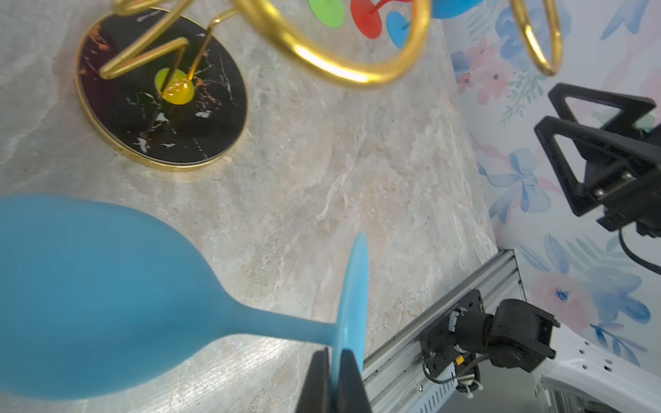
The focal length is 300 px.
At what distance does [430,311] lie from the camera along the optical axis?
53.2 cm

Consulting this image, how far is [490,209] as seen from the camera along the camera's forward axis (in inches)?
30.62

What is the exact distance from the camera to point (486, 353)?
48.6cm

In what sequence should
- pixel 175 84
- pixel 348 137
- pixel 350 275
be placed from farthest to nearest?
1. pixel 348 137
2. pixel 175 84
3. pixel 350 275

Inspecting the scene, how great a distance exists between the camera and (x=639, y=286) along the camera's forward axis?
0.587 m

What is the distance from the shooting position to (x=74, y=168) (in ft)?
0.856

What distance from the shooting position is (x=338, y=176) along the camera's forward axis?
44.3 centimetres

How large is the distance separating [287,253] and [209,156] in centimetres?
14.2

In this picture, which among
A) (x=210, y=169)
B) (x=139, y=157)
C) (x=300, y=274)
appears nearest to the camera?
(x=139, y=157)

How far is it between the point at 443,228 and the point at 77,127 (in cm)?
55.9

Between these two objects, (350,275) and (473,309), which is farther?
(473,309)

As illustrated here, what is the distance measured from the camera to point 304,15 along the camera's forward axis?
17.42 inches

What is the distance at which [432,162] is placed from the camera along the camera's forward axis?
0.596m

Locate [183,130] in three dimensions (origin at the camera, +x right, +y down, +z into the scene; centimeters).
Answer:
(-14.7, -7.1, 30.0)

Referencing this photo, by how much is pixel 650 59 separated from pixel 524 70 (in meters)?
0.196

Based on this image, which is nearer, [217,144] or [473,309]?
[217,144]

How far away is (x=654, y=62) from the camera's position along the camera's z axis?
20.13 inches

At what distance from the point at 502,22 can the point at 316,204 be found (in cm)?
62.5

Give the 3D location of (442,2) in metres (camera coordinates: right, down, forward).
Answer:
(0.183, -0.314, 0.483)

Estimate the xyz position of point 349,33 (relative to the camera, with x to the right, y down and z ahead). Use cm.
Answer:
(3.1, -27.1, 49.6)

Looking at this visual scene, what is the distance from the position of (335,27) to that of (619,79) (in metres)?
0.531

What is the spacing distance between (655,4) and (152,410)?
2.913ft

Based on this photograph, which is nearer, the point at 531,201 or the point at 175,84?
the point at 175,84
